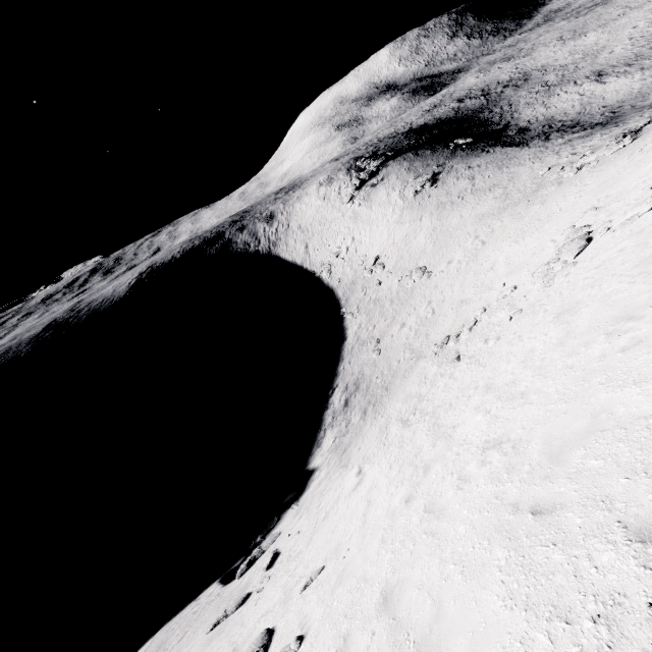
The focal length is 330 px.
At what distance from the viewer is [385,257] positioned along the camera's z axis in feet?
149

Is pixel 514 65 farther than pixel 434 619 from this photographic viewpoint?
Yes

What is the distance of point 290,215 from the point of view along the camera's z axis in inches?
2532

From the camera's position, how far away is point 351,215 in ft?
180

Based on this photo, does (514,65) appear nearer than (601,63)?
No

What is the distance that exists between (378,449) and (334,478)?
9.85 feet

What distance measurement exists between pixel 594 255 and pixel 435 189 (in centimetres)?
3656

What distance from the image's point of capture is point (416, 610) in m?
5.43

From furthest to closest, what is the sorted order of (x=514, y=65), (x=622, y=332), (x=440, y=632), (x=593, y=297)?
(x=514, y=65), (x=593, y=297), (x=622, y=332), (x=440, y=632)

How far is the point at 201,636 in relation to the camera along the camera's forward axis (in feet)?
40.3

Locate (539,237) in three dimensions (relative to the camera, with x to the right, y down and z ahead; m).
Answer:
(14.15, -5.84, 21.61)

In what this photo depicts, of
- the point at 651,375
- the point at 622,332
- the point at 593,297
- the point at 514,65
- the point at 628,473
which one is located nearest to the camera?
the point at 628,473

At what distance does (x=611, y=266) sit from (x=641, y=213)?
3.26m

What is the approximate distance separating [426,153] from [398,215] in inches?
551

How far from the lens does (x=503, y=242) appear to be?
26.4 meters

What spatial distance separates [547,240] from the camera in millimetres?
20062

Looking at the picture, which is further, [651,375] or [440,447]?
[440,447]

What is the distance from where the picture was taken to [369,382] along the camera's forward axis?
27.6 meters

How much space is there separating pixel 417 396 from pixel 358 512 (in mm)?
8445

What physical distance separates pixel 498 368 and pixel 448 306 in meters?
15.0

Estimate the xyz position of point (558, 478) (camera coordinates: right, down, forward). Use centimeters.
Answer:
(373, 244, 523)

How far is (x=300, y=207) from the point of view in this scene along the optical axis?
63500 mm

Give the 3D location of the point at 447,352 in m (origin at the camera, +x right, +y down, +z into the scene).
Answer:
(7.72, 1.71, 20.67)
